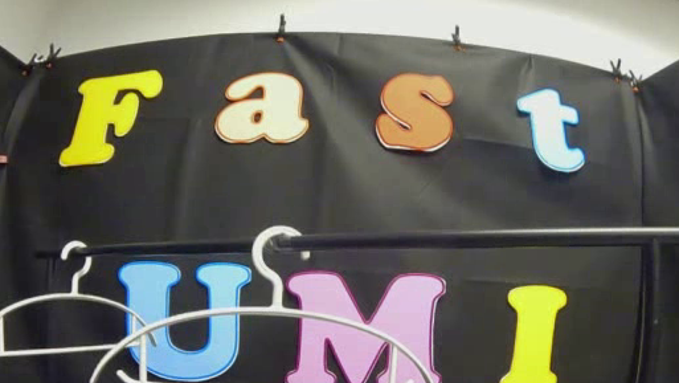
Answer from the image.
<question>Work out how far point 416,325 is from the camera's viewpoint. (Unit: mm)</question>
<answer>The depth is 869 mm.</answer>
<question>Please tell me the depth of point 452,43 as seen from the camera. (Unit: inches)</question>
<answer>46.5 in.</answer>
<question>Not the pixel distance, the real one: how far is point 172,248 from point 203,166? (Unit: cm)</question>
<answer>Best guess: 54.8 cm.</answer>
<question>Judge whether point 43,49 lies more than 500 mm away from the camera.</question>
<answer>yes</answer>
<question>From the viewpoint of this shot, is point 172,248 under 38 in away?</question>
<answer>yes</answer>
